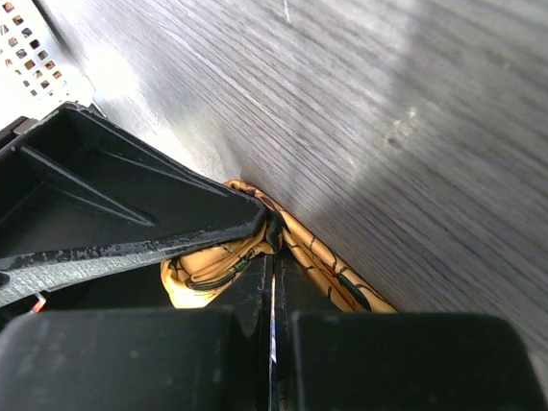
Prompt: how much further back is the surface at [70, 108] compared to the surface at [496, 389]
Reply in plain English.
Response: The surface at [70, 108] is 10.4 cm farther back.

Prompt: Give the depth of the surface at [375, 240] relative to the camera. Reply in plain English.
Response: I'd estimate 8.7 cm.

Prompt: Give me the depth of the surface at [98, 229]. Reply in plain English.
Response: About 12.3 cm.

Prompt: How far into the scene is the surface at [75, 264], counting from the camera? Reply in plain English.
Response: Its depth is about 11.2 cm.

